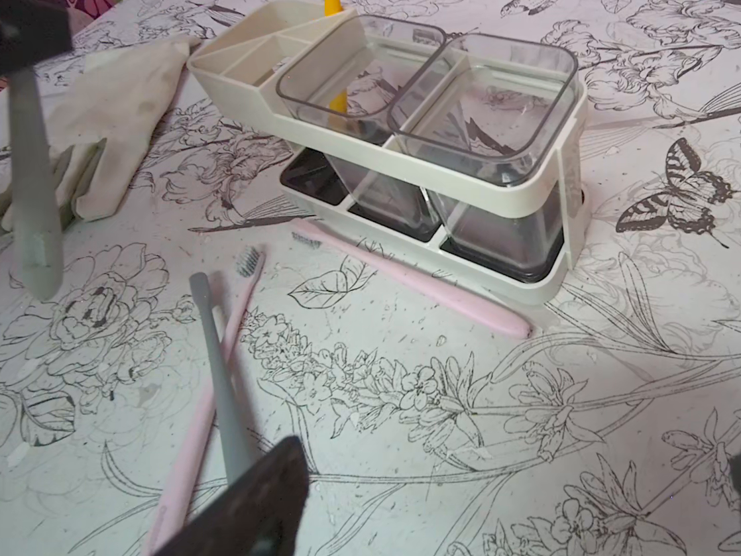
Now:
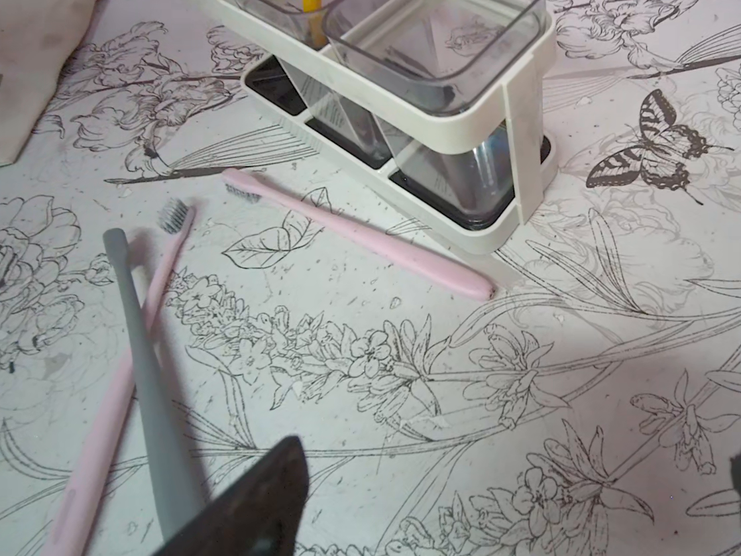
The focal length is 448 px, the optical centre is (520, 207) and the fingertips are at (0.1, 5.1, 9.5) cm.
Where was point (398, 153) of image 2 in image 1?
[447, 218]
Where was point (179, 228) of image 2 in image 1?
[252, 272]
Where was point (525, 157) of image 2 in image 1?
[572, 215]
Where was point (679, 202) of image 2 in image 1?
[705, 245]
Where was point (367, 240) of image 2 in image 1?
[415, 283]
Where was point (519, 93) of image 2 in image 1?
[566, 158]
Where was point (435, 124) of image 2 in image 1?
[498, 192]
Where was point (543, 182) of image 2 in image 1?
[582, 231]
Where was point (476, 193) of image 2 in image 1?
[528, 248]
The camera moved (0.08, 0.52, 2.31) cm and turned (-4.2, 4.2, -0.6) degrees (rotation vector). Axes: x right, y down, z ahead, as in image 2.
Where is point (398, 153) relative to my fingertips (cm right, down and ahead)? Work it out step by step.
Same point in image 1: (447, 218)
Lens distortion: small, but non-square pixels can throw off triangulation
Depth by eye: about 24.0 cm
Right of the camera: about -6.5 cm
Down from the camera: about -2.7 cm
Offset = (right, down, depth) - fingertips = (-6.5, -2.7, 24.0) - (0.1, 5.1, 9.5) = (-6.6, -7.8, 14.5) cm
Would the fingertips close on that exact spot? no
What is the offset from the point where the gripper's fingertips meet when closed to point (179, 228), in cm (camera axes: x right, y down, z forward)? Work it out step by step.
Same point in image 1: (252, 272)
Lens distortion: small
Without the rotation = (252, 272) rotated by (4.2, -4.2, 0.6) degrees = (207, 238)
Parallax in x = 207 - 179 = 28 px
Pixels from centre = 207 - 520 = -313 px
Depth = (focal length * move right - pixels from centre * move ahead) / parallax = (448 * 0.08 - (-313) * 2.31) / 28 = (35.84 - (-723.03)) / 28 = 758.87 / 28 = 27.1 cm
Right of the camera = (x - centre x) * depth / focal length = (179 - 520) * 27.1 / 448 = -20.6 cm
Down from the camera = (y - centre y) * depth / focal length = (228 - 207) * 27.1 / 448 = 1.3 cm
Offset = (right, down, depth) - fingertips = (-20.6, 1.3, 27.1) - (0.1, 5.1, 9.5) = (-20.7, -3.8, 17.6) cm
Would the fingertips close on that exact spot? no
